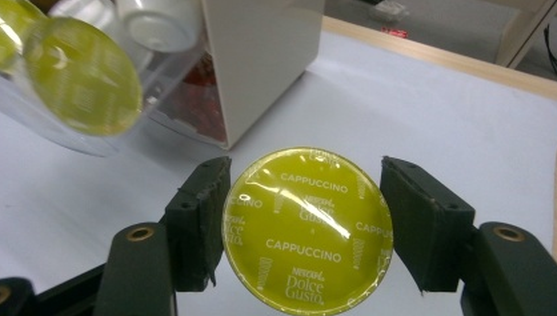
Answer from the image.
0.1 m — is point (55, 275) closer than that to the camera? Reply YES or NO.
NO
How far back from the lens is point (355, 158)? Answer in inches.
~10.1 in
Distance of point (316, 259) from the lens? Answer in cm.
~8.0 cm
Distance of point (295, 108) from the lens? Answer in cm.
~29.3 cm
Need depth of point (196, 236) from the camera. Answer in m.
~0.070 m
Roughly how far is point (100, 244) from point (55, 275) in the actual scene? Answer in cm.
~3.0 cm
